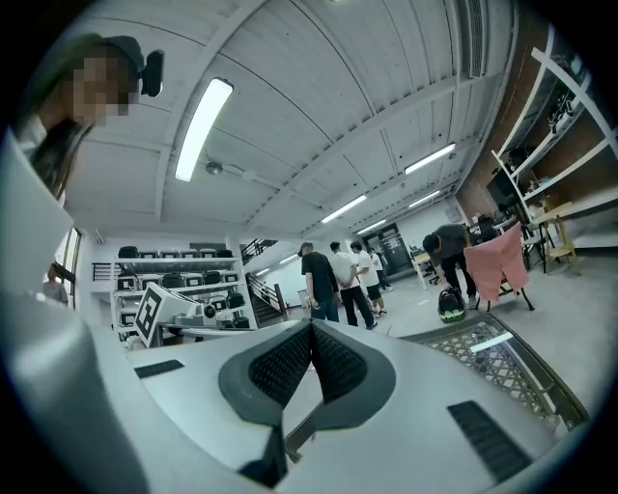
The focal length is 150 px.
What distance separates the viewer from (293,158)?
2.057 metres

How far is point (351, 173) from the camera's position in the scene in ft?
9.041

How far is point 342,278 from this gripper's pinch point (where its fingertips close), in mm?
2434

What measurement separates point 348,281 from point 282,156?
2262 mm

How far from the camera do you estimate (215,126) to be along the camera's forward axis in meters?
1.201

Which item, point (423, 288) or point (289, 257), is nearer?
point (423, 288)

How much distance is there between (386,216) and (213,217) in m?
5.442

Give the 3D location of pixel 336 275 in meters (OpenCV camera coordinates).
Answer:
(0.426, 0.479, 2.481)

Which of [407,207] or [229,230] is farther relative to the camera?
[407,207]

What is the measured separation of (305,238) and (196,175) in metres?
3.656

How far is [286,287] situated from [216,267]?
301.9cm

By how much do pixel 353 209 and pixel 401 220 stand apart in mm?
2159

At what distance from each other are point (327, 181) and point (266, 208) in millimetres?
1393

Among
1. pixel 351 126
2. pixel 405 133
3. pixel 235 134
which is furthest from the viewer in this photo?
pixel 405 133

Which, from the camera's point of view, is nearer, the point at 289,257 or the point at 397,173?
the point at 397,173

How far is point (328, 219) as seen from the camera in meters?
3.535

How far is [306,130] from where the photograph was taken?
5.401 feet

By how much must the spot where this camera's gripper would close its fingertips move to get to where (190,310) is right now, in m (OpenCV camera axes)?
(-0.146, 0.026, 0.038)

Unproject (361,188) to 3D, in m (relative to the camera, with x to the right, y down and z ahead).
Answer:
(1.248, -1.491, 3.411)

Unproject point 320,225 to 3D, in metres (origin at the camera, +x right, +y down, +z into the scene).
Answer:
(0.258, -0.713, 4.545)

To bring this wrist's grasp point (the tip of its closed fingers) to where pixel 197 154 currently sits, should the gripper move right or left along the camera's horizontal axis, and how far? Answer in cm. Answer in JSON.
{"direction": "left", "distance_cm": 115.5}

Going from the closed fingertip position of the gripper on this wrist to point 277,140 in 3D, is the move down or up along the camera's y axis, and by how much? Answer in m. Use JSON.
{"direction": "up", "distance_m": 1.501}

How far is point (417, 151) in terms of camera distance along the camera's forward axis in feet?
7.911

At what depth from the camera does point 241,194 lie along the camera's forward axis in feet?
8.002

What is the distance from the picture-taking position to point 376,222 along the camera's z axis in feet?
16.825

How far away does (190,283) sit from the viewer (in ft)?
5.728

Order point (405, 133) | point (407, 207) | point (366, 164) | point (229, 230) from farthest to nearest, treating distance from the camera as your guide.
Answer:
point (407, 207)
point (229, 230)
point (366, 164)
point (405, 133)
